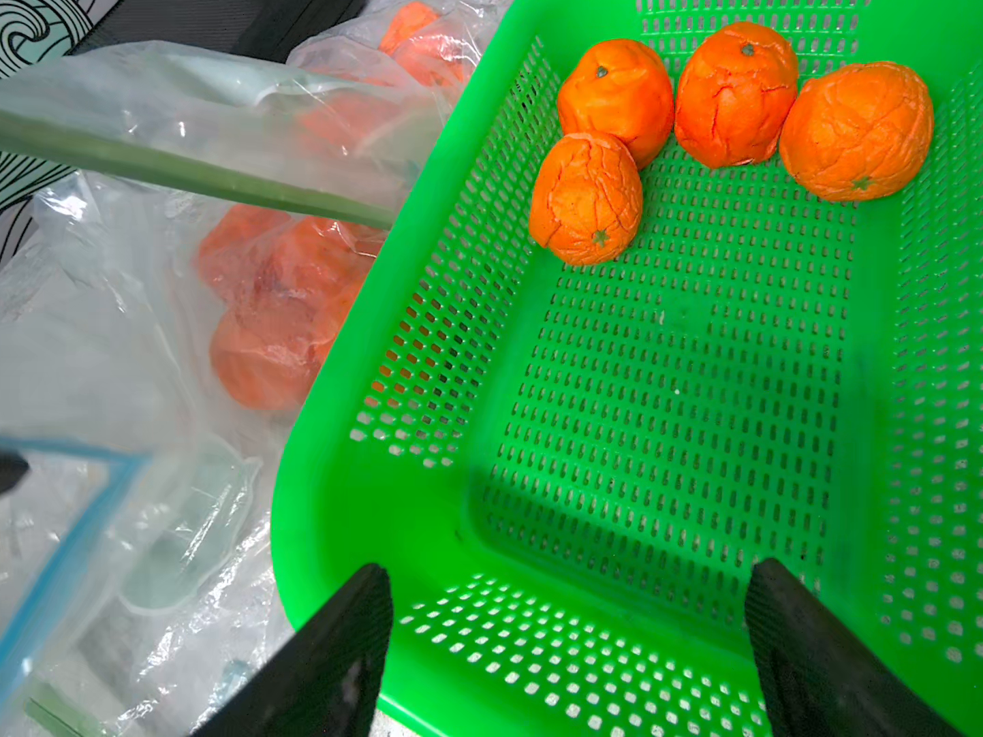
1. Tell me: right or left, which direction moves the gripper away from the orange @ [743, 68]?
left
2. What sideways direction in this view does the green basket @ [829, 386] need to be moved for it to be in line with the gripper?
left
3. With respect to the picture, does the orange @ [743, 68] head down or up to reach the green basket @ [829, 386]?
down
